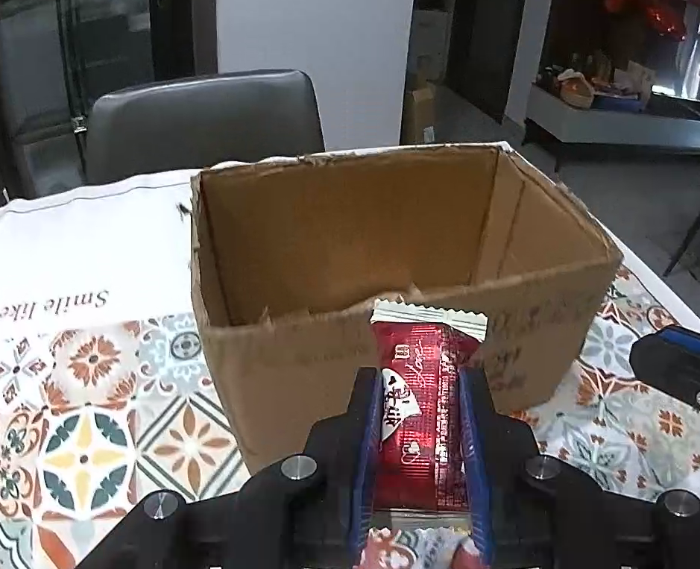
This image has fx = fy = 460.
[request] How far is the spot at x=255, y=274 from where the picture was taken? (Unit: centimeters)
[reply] It's about 35.1 cm away.
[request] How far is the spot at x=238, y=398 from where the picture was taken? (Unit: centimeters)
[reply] It's about 21.5 cm away.
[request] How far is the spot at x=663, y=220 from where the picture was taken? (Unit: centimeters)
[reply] It's about 193.8 cm away.
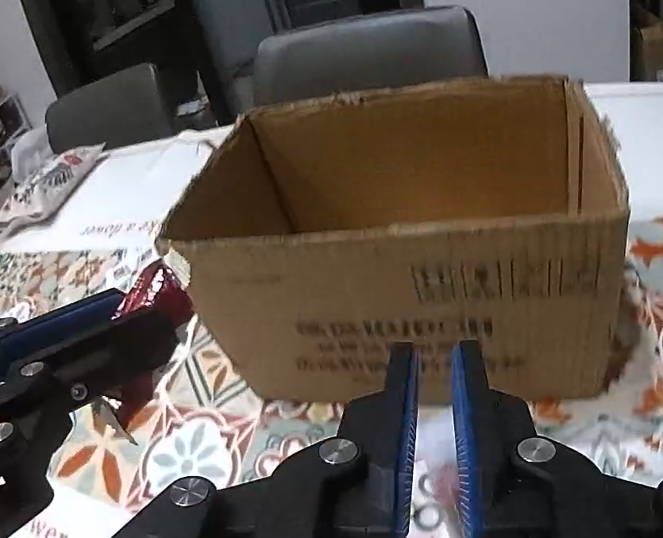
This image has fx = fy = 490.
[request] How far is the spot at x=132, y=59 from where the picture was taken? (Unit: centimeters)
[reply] It's about 218.1 cm away.
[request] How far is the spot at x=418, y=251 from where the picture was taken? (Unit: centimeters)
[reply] It's about 20.5 cm away.
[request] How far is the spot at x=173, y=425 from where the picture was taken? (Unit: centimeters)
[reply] It's about 35.7 cm away.
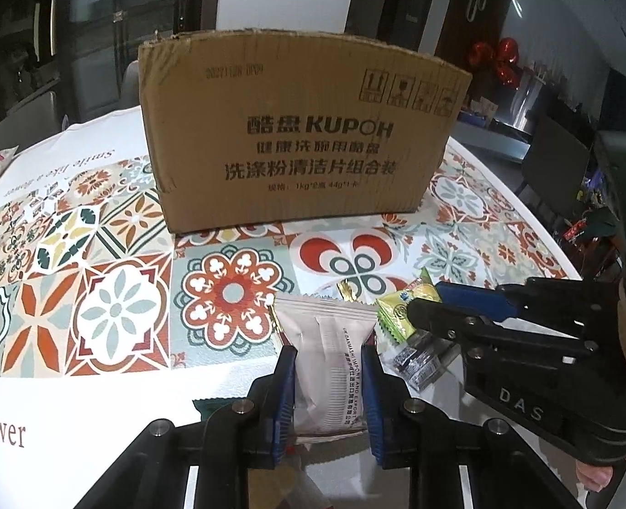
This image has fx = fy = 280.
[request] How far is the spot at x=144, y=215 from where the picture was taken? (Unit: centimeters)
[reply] It's about 23.1 cm away.
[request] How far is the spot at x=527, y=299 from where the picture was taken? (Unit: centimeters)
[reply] It's about 12.9 cm away.
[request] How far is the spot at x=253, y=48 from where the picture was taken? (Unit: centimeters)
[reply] It's about 12.4 cm away.
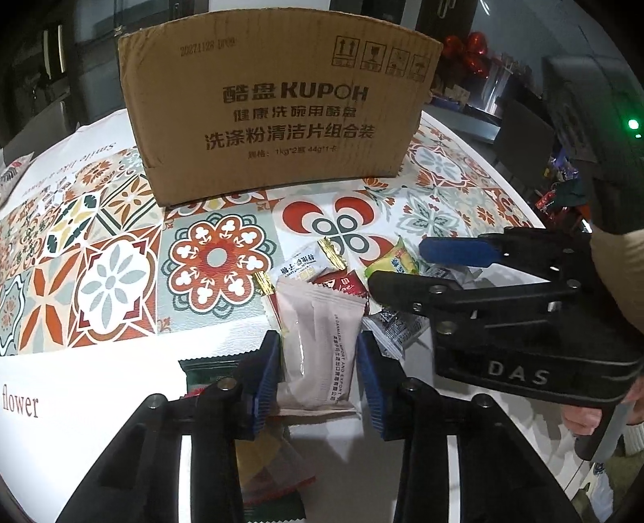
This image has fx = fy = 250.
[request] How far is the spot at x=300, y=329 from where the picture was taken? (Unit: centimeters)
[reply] It's about 11.2 cm away.
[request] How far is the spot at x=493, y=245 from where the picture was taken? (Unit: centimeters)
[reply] It's about 12.4 cm away.
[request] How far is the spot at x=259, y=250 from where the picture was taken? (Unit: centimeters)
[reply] It's about 17.2 cm away.
